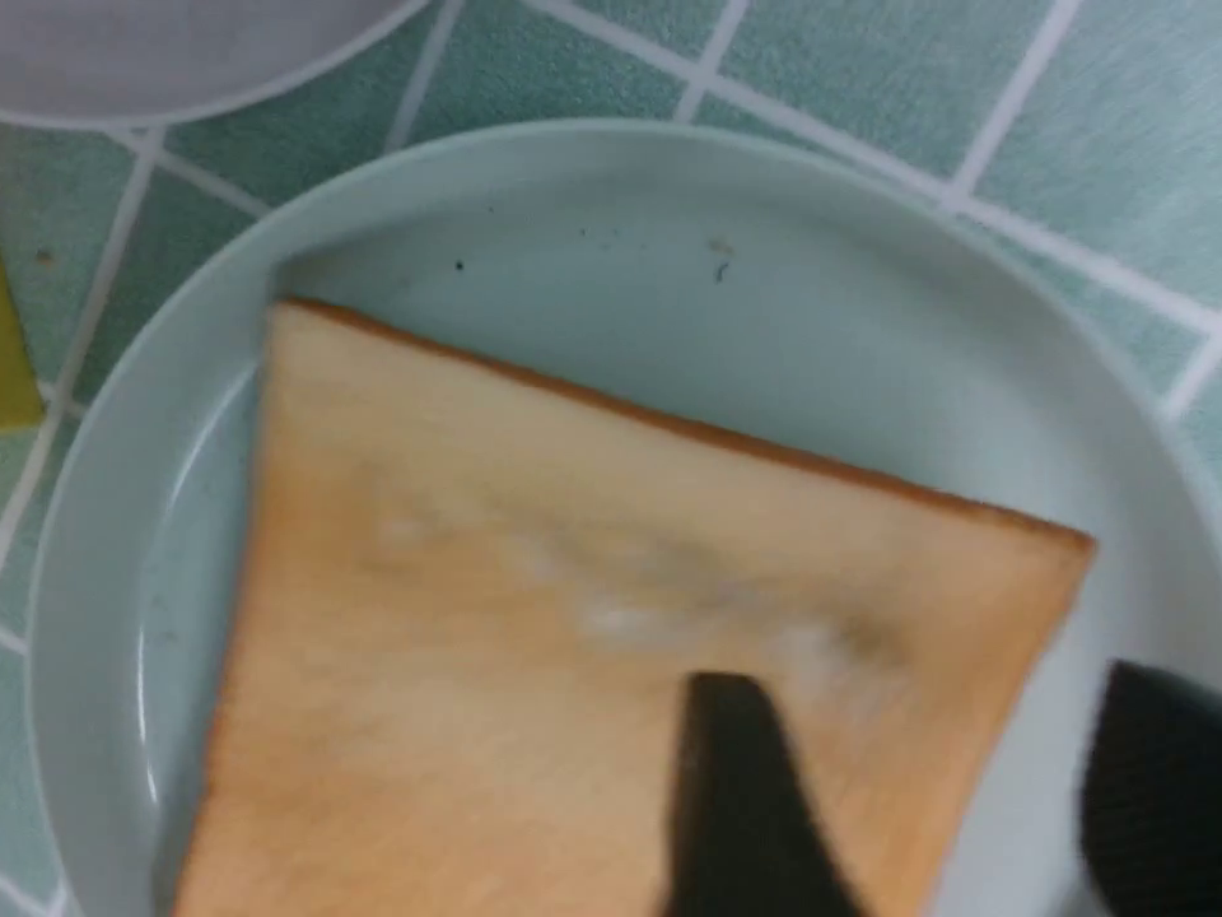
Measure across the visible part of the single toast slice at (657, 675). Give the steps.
Actual size: about 11.4 cm
Edges: (236, 607), (1001, 732)
Size in pixels = sqrt((1001 - 236)^2 + (732 - 607)^2) = 775 px
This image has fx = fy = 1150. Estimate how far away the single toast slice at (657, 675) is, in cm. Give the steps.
Depth = focal length * actual size / size in pixels = 1150 * 11.4 / 775 = 16.9 cm
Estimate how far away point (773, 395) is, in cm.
17.4
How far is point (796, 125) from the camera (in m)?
0.173
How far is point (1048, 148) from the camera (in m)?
0.163
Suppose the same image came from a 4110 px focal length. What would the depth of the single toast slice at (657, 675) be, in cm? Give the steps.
Depth = focal length * actual size / size in pixels = 4110 * 11.4 / 775 = 60.5 cm
